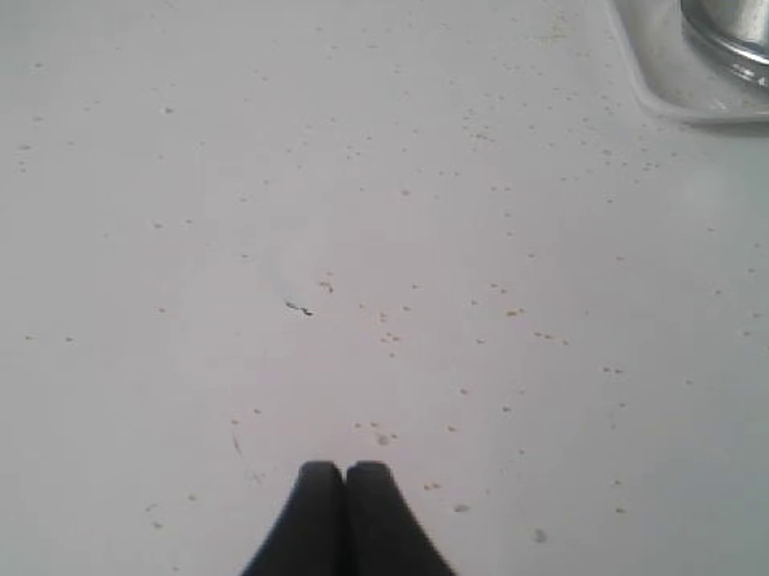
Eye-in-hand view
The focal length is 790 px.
the sieve seen at x=768, y=32 depth along approach from the fingertips: 290 mm.
end effector lateral offset to the sieve seen at x=768, y=32: Right 200 mm.
Wrist camera up/down from the gripper axis toward the sieve seen at x=768, y=32: Up.
